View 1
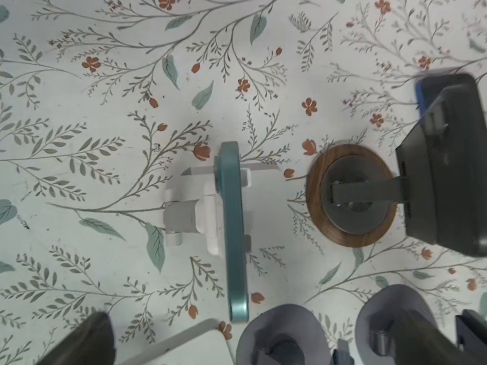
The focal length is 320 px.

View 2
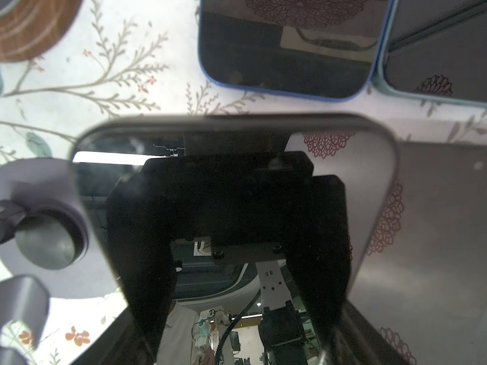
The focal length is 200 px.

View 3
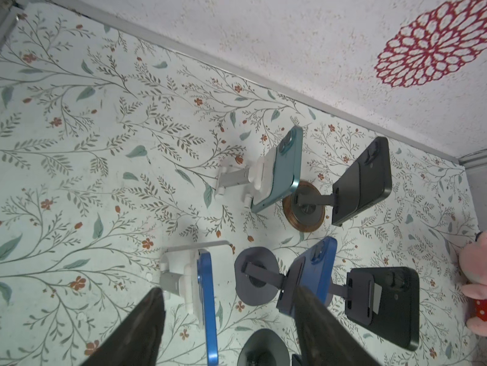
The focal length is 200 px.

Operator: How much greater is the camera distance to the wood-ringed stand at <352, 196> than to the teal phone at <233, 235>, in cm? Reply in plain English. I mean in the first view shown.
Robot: 14.8 cm behind.
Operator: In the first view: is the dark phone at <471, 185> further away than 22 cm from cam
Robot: no
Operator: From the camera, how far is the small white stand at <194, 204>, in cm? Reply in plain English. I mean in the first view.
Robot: It's 22.3 cm away.
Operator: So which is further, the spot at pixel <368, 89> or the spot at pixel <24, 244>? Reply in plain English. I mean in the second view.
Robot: That's the spot at pixel <24, 244>.
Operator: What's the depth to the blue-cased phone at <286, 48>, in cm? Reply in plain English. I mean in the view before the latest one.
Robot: About 8.0 cm.
